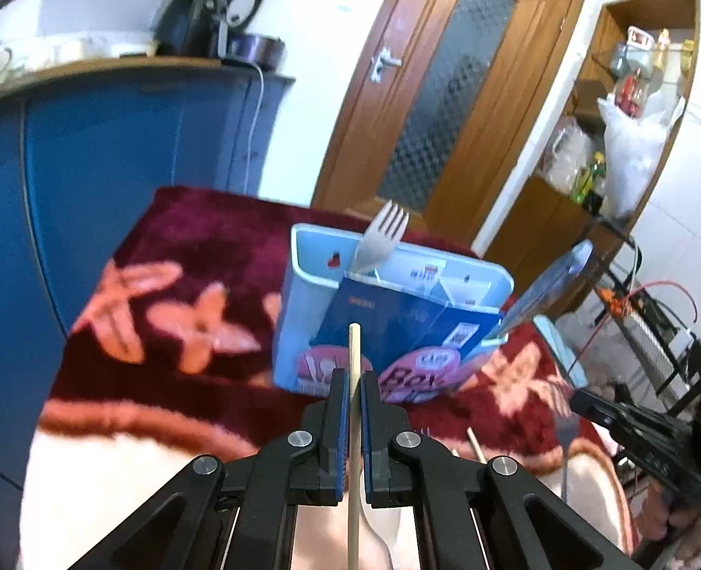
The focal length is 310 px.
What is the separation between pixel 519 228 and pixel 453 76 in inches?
29.49

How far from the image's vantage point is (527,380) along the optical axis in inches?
13.44

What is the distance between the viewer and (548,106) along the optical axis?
1.067 metres

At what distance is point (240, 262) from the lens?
324 millimetres

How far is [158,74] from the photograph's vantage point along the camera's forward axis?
46.1cm

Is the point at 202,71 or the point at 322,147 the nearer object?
the point at 202,71

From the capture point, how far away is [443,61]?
1.063m

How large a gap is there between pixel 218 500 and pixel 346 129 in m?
1.470

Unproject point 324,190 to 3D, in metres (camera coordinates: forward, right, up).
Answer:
(1.484, -0.132, 0.469)

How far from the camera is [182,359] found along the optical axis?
0.742 feet

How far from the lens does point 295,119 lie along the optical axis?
1.323 m

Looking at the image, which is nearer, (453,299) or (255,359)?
(255,359)

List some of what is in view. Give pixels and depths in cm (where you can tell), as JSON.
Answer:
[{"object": "wooden door", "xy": [443, 86], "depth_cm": 113.4}, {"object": "white fork", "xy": [381, 236], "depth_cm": 21.9}, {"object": "pale blue utensil box", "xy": [314, 301], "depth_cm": 17.3}, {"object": "wooden chopstick", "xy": [353, 455]}, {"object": "knife", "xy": [548, 292]}]

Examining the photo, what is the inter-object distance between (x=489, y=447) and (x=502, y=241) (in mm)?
1242

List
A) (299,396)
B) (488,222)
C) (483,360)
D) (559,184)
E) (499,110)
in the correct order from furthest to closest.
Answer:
(488,222) → (499,110) → (559,184) → (483,360) → (299,396)

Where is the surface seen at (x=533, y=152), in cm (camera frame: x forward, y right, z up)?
(119.9, 87.9, 65.3)

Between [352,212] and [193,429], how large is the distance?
1445 millimetres

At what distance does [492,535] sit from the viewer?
44 mm
